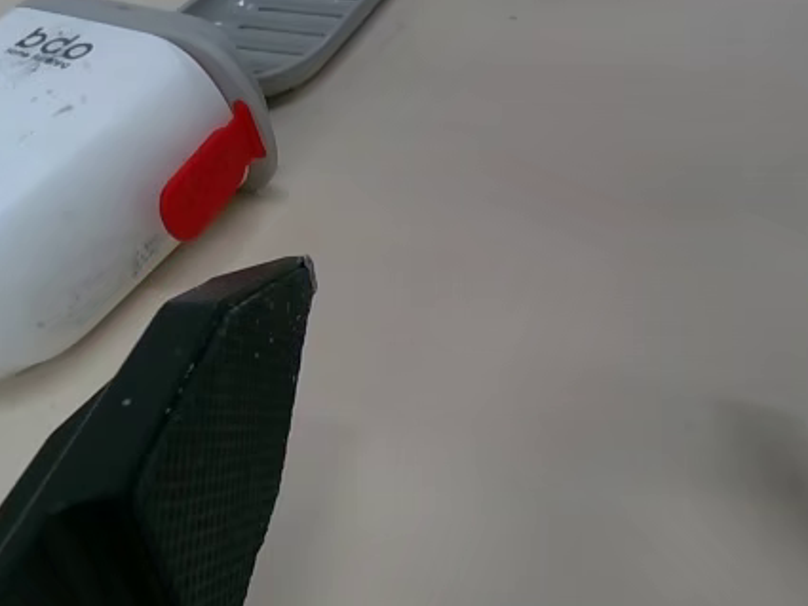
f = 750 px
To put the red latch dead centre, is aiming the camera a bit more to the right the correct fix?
no
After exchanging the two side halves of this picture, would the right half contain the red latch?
yes
